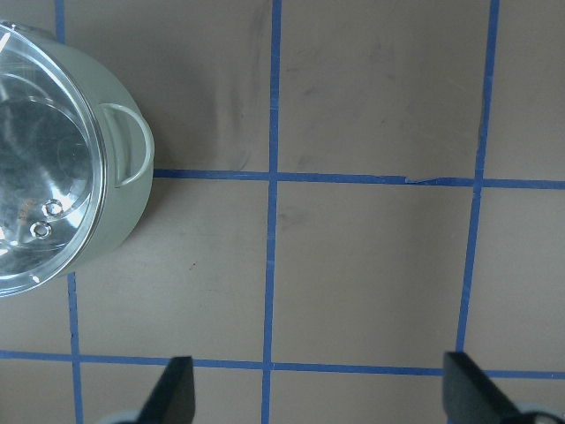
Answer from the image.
From the camera's view, which way, right or left, would the gripper need to slide to meet the lid at (51, 168)?

left

Which of the image's two halves, left or right, should you print if you want the lid at (51, 168) in the print?

left

